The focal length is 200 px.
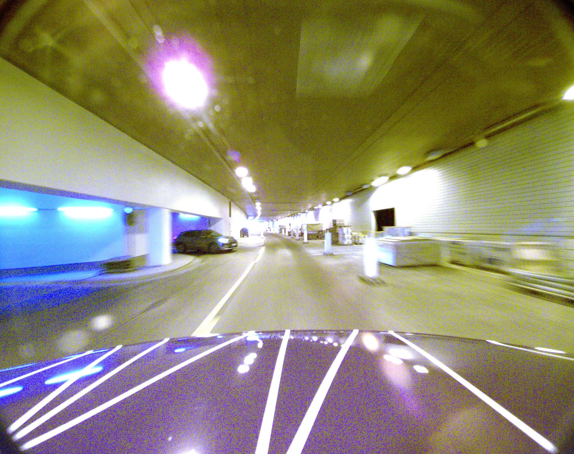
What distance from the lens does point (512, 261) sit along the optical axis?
5468mm

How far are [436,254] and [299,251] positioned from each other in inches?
308

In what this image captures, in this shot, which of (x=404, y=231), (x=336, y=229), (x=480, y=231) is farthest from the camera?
(x=336, y=229)

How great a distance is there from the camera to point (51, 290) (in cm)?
621

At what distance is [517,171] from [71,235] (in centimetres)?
1526

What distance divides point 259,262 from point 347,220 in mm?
12878

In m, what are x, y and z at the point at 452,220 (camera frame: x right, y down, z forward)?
(6.76, -0.34, 8.28)

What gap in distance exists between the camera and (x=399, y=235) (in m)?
10.5

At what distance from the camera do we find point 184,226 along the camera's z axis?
1706 centimetres

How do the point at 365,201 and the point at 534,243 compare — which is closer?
the point at 534,243

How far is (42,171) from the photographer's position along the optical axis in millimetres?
3919

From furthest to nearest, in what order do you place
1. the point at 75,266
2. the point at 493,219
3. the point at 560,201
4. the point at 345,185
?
the point at 345,185 → the point at 75,266 → the point at 493,219 → the point at 560,201

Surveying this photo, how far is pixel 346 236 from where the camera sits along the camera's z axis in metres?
15.2

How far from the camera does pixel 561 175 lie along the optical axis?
16.7 ft

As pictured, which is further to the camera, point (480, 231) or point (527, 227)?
point (480, 231)

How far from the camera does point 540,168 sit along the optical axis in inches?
217

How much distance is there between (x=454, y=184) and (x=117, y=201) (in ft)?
38.9

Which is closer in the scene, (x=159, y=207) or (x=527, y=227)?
(x=527, y=227)

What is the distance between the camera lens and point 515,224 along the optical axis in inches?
239

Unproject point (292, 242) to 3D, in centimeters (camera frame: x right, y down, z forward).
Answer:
(44, 135, 2063)

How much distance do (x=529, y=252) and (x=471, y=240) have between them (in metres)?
2.15

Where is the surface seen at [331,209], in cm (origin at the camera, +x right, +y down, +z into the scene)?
(540, -245, 2499)

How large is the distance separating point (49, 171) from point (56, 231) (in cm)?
546
